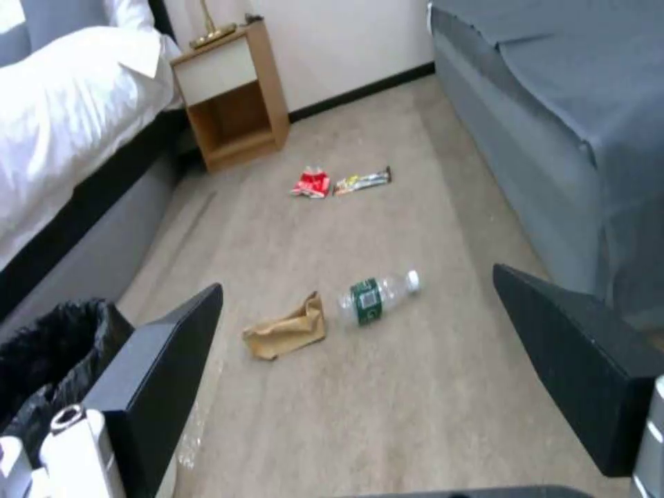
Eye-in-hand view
the bottle seen at (377,297) depth estimate - 71.3 centimetres
the spot at pixel (30,343) distance from viewpoint - 56.7 centimetres
measured depth of the spot at pixel (77,64) - 114.9 centimetres
